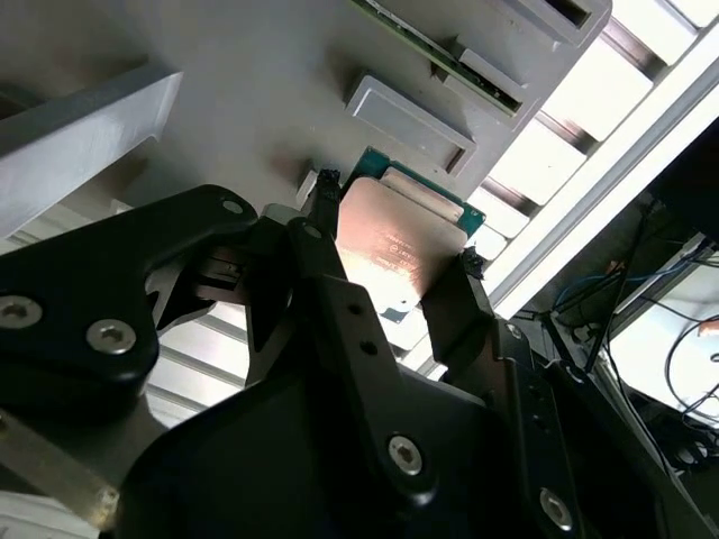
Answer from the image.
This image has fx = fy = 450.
- farther object (the spot at 211,165 | the spot at 502,60): spot at 211,165
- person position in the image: Not in view
- far object the thin green strip at pixel 437,55 vs the spot at 680,157: spot at 680,157
